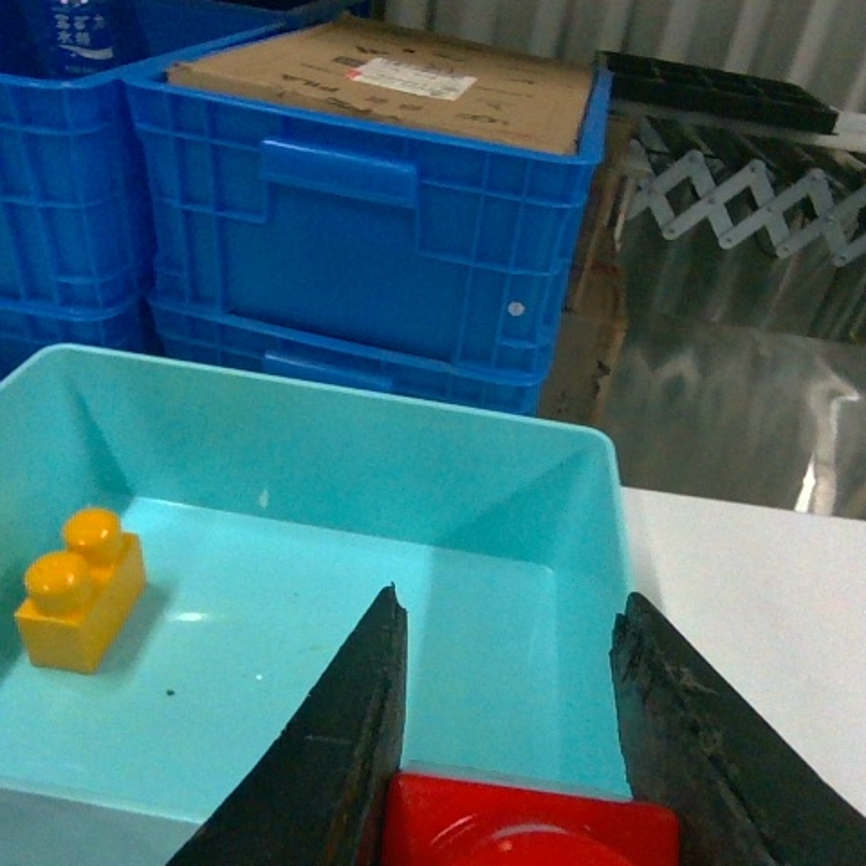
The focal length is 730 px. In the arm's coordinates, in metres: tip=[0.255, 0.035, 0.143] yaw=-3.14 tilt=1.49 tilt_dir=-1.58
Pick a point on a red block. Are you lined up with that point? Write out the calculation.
Red block: at (531, 834)
Spot straight below the gripper: (465, 780)
Offset right in the picture ≈ -0.001 m
Offset up in the picture ≈ -0.036 m
Picture right, in the arm's axes = (cos(yaw), sin(yaw)) = (cos(-3.14), sin(-3.14)) = (-1.000, -0.002)
Picture up, in the arm's axes = (-sin(yaw), cos(yaw)) = (0.002, -1.000)
Move = offset right * picture right + offset up * picture up = -0.001 * (-1.000, -0.002) + (-0.036) * (0.002, -1.000) = (0.001, 0.036) m
New position = tip + move = (0.255, 0.035) + (0.001, 0.036) = (0.256, 0.071) m
Distance to move = sqrt(0.001^2 + 0.036^2) = 0.036 m
Lined up (within 0.02 m)? 0.036 >= 0.02, so no
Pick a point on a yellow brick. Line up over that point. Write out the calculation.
Yellow brick: at (78, 587)
Spot straight below the gripper: (465, 780)
Offset right in the picture ≈ -0.153 m
Offset up in the picture ≈ 0.153 m
Picture right, in the arm's axes = (cos(yaw), sin(yaw)) = (cos(-3.14), sin(-3.14)) = (-1.000, -0.002)
Picture up, in the arm's axes = (-sin(yaw), cos(yaw)) = (0.002, -1.000)
Move = offset right * picture right + offset up * picture up = -0.153 * (-1.000, -0.002) + 0.153 * (0.002, -1.000) = (0.153, -0.153) m
New position = tip + move = (0.255, 0.035) + (0.153, -0.153) = (0.408, -0.118) m
Distance to move = sqrt(0.153^2 + (-0.153)^2) = 0.216 m
Lined up before moving (within 0.02 m)? 0.216 >= 0.02, so no
